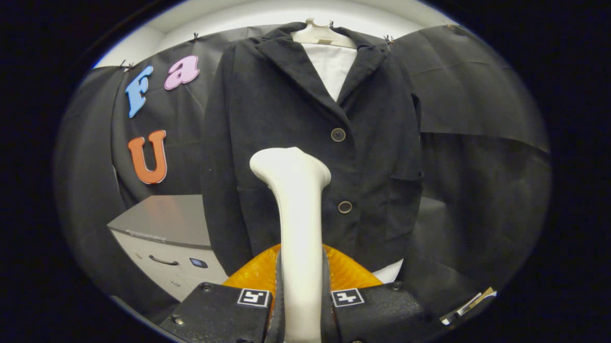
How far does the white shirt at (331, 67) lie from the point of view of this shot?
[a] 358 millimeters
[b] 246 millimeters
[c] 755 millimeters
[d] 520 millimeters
b
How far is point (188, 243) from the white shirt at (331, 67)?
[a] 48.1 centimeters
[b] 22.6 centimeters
a
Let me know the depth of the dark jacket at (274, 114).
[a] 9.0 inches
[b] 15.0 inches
a
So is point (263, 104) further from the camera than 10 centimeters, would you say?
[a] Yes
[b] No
a
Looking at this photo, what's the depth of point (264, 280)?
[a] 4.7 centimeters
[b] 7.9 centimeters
b
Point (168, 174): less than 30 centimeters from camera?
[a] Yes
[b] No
b
